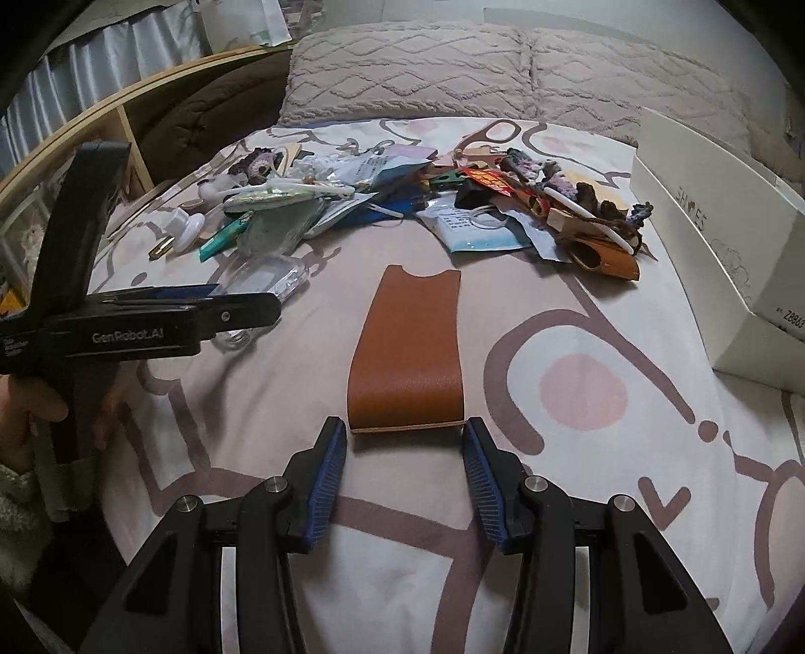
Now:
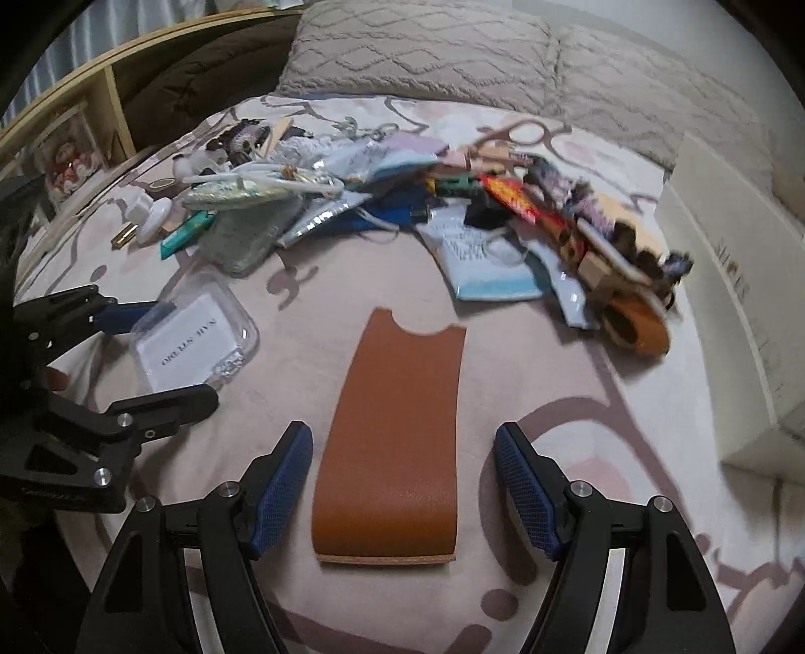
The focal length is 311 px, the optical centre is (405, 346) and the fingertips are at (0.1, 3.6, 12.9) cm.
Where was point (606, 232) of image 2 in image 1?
[572, 195]
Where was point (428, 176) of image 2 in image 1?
[423, 178]
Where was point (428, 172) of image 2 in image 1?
[423, 174]
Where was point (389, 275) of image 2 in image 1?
[398, 247]
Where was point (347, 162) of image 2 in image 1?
[355, 172]
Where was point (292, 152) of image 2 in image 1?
[308, 168]
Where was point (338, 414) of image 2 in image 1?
[364, 334]
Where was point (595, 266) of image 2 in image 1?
[558, 214]
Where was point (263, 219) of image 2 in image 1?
[292, 219]
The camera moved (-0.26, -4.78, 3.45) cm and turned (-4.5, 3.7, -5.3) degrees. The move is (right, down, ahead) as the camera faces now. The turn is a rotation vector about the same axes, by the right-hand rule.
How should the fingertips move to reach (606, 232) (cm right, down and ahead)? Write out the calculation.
In image 1: (572, 195)
Lens distortion: too large to triangulate
Depth by eye ≈ 16.3 cm
Right of the camera ≈ 13.2 cm
Down from the camera ≈ -7.5 cm
From the fingertips = (right, down, depth) − fingertips = (13.2, -7.5, 16.3) − (0.1, 3.6, 12.9) = (13.1, -11.1, 3.4) cm
Would the fingertips close on that exact spot? no
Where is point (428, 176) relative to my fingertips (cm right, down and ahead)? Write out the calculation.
In image 1: (423, 178)
Lens distortion: too large to triangulate
Depth by eye ≈ 22.4 cm
Right of the camera ≈ 1.9 cm
Down from the camera ≈ -13.7 cm
From the fingertips = (right, down, depth) − fingertips = (1.9, -13.7, 22.4) − (0.1, 3.6, 12.9) = (1.8, -17.3, 9.5) cm
Would the fingertips close on that exact spot? no
